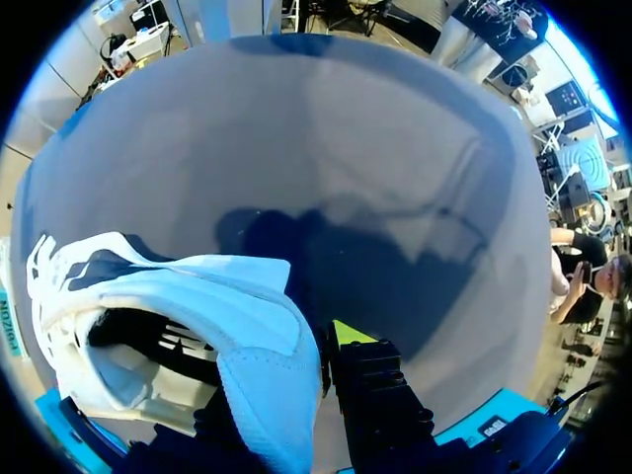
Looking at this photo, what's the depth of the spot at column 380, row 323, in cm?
around 17.8 cm

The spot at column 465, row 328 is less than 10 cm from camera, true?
nope

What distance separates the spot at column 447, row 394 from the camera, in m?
around 0.186 m

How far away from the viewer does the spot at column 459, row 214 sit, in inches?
around 7.9 in

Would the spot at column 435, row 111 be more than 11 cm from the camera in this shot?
yep

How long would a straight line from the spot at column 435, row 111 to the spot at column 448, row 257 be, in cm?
around 19.7 cm

